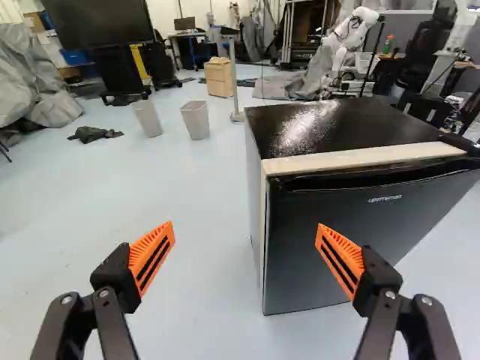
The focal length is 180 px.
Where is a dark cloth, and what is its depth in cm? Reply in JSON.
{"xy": [94, 134], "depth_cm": 231.4}
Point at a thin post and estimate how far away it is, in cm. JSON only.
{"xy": [235, 82], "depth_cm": 225.1}
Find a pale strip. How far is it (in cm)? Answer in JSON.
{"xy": [360, 159], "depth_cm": 35.3}
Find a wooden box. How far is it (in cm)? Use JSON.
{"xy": [220, 76], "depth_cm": 314.9}
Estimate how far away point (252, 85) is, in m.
4.197
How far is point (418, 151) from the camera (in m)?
0.366
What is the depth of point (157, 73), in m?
4.115
